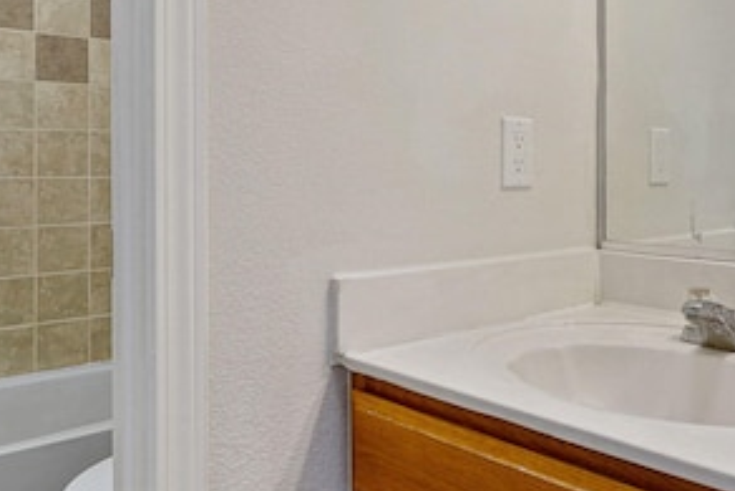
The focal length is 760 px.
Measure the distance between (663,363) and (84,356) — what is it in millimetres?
2204

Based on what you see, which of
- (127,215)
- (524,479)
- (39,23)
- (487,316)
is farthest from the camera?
(39,23)

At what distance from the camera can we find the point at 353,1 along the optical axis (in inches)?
40.5

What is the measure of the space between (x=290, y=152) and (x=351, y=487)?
18.0 inches

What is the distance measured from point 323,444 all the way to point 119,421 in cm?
25

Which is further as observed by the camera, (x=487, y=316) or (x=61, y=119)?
(x=61, y=119)

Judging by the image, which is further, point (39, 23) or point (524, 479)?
point (39, 23)

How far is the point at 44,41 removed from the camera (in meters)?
2.63

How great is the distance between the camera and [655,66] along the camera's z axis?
1289 millimetres

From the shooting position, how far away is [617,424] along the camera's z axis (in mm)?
719

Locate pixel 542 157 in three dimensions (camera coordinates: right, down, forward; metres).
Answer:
(0.30, -0.15, 1.26)

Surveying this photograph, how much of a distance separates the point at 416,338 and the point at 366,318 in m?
0.09

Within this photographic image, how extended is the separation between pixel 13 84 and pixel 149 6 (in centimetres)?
190

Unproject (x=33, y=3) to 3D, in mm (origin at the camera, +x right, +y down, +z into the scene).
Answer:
(-1028, -778, 2610)

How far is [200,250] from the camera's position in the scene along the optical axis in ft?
3.09

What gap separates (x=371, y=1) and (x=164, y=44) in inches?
11.5

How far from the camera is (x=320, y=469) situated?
1072 mm

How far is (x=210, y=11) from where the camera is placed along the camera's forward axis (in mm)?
922

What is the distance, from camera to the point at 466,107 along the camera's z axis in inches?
45.4

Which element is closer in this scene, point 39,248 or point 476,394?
point 476,394

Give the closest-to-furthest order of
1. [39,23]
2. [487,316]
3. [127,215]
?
[127,215] < [487,316] < [39,23]

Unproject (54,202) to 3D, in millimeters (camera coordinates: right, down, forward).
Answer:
(-969, -153, 2695)

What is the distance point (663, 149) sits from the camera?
130 cm
